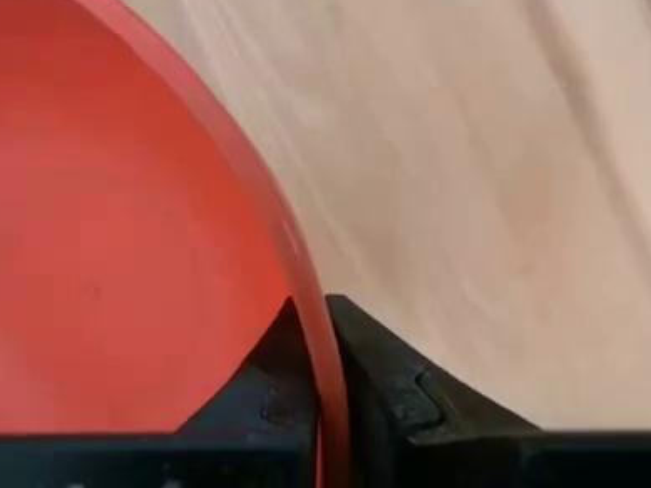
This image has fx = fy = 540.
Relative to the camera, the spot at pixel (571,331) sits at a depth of 26.1 centimeters.
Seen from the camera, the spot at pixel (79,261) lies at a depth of 12.9 centimeters.
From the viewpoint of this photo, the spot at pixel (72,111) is 11.3 centimeters away.
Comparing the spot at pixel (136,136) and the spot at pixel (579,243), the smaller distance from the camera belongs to the spot at pixel (136,136).
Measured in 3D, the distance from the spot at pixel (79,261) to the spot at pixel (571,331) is 22.0 centimeters.
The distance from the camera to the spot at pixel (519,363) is 26.0 centimeters.
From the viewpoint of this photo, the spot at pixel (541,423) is 26.1 centimeters away.
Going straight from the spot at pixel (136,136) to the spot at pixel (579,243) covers 21.5 centimeters.
